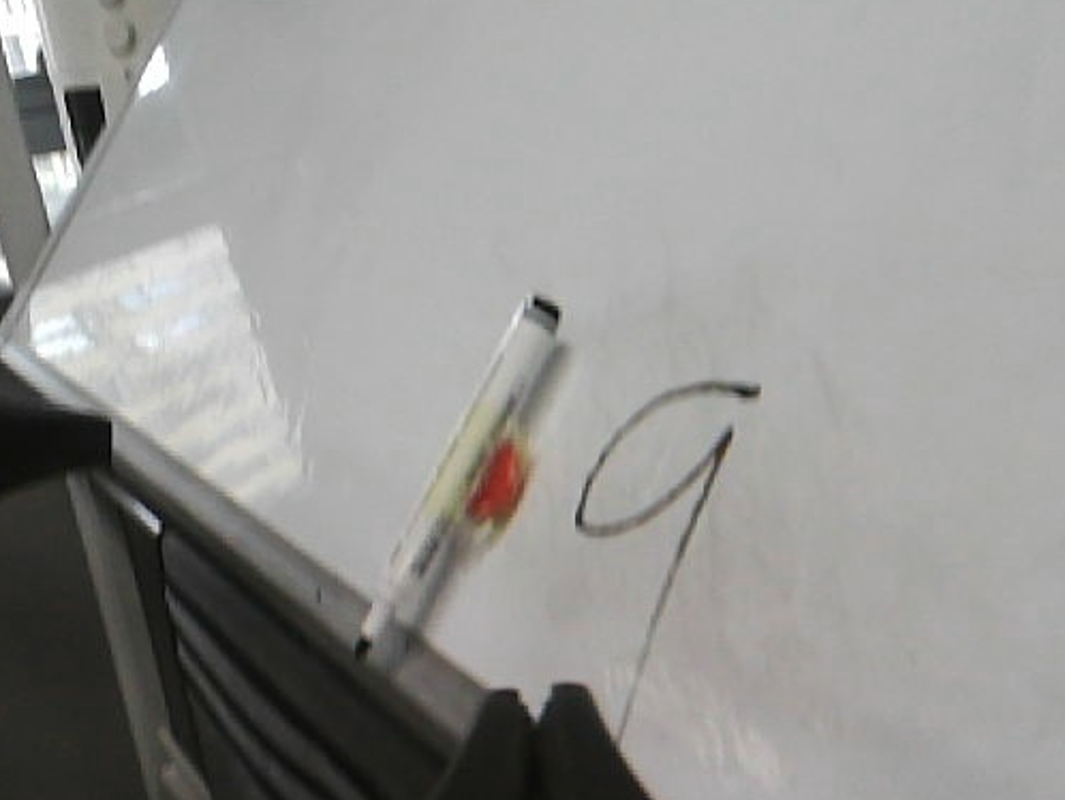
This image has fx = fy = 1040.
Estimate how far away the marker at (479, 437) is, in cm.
39.2
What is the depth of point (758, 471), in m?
0.31
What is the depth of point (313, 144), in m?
0.58
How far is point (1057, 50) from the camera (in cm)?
29.2
